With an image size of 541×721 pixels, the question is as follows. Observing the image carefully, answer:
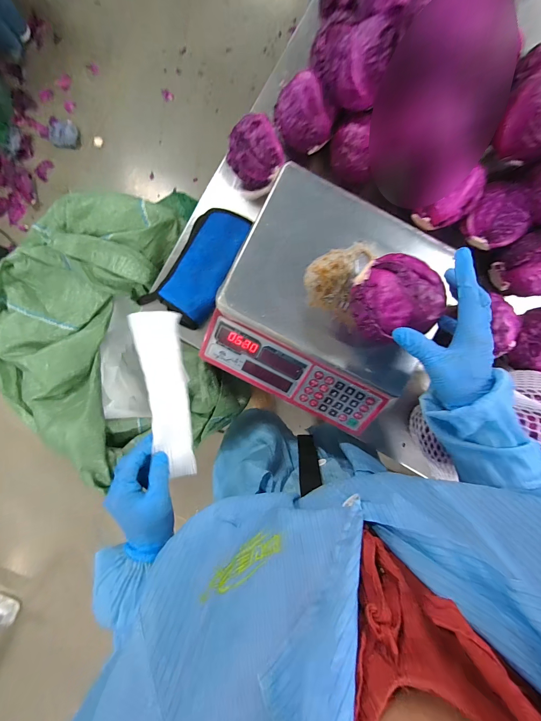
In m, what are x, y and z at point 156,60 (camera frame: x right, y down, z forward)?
(-0.448, -1.176, 1.185)

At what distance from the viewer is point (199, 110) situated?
4.014 ft

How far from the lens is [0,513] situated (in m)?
1.410

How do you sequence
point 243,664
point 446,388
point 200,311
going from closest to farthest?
point 243,664 < point 446,388 < point 200,311

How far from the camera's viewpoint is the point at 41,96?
1203 millimetres

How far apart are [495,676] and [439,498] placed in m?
0.138

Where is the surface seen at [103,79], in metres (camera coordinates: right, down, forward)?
(-0.659, -1.109, 1.192)

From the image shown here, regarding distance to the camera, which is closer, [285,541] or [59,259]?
[285,541]

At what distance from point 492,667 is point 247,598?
0.143 metres

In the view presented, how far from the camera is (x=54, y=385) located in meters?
0.622

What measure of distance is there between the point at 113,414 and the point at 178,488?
350 millimetres

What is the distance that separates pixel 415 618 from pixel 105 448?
0.591m

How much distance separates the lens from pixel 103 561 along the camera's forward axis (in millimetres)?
346

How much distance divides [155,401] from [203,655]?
256 millimetres

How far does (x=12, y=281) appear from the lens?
622 mm

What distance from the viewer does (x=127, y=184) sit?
1.248 metres

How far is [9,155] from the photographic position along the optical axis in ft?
3.953

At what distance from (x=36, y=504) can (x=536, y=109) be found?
211.7 cm

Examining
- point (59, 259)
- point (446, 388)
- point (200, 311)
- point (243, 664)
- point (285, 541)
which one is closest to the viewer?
point (243, 664)

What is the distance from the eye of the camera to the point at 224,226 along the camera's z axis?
504 millimetres

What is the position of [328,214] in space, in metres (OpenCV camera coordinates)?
(0.081, -0.203, 0.420)
